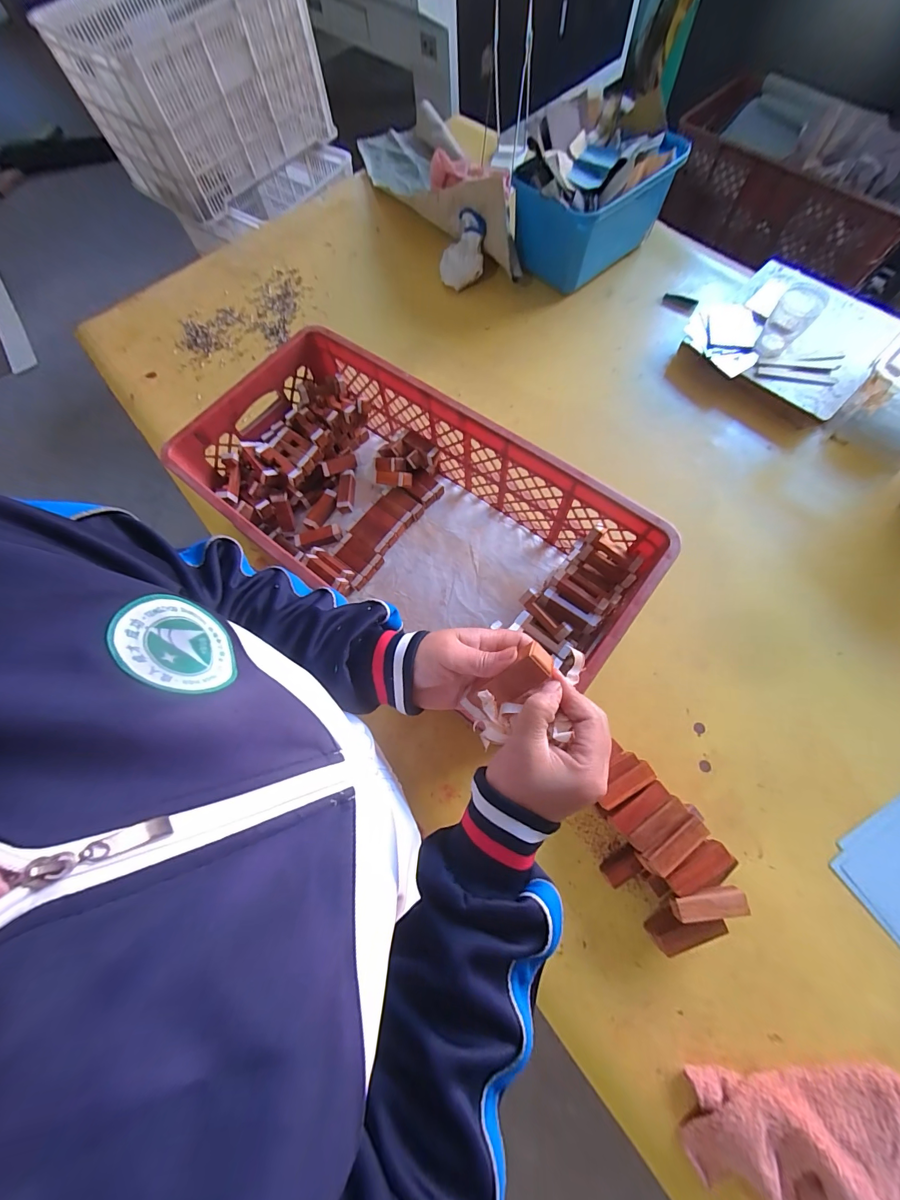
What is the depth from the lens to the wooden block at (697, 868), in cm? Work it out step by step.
Edges: (674, 897), (725, 847)
Actual span across the view ≈ 8.2 cm
Apparent span = √((725 − 674)² + (897 − 847)²) = 71 px
Focal length ≈ 380 px
Distance = focal length × actual span ÷ apparent span = 380 × 8.2 ÷ 71 = 43.9 cm
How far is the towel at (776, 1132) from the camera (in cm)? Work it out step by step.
Edges: (679, 1132), (899, 1132)
Actual span across the view ≈ 22.5 cm
Apparent span = 899 − 679 = 220 px
Distance = focal length × actual span ÷ apparent span = 380 × 22.5 ÷ 220 = 38.9 cm
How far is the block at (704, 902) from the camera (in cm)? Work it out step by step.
Edges: (672, 913), (746, 898)
Actual span across the view ≈ 8.5 cm
Apparent span = √((746 − 672)² + (913 − 898)²) = 76 px
Distance = focal length × actual span ÷ apparent span = 380 × 8.5 ÷ 76 = 42.5 cm
